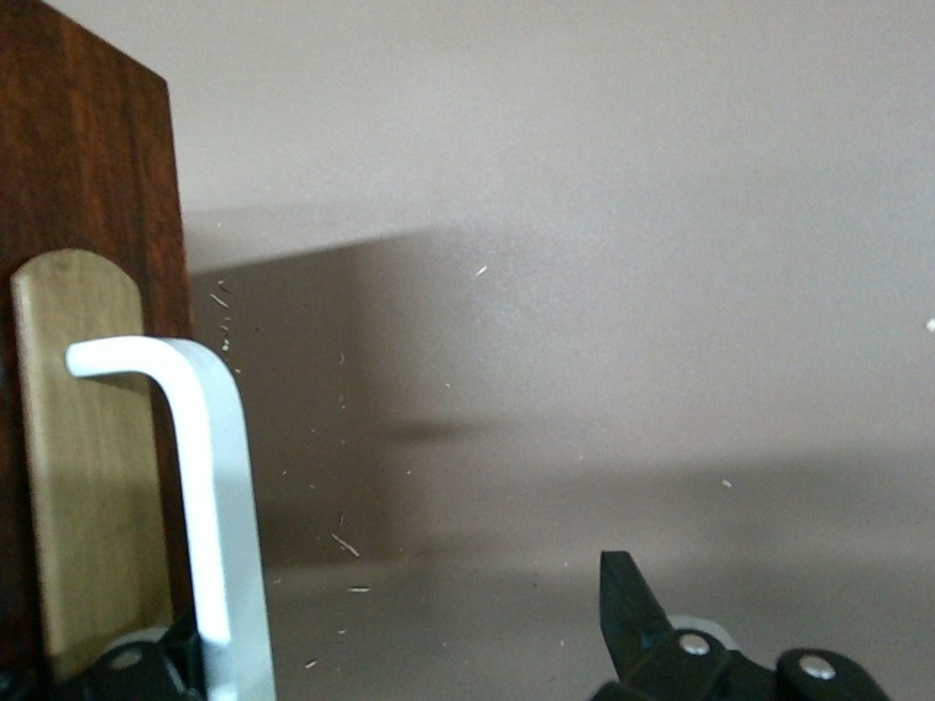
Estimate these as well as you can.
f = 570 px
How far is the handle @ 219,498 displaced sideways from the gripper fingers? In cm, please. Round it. 4 cm left
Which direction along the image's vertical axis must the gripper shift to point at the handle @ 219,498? up
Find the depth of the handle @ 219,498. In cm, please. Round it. approx. 11 cm
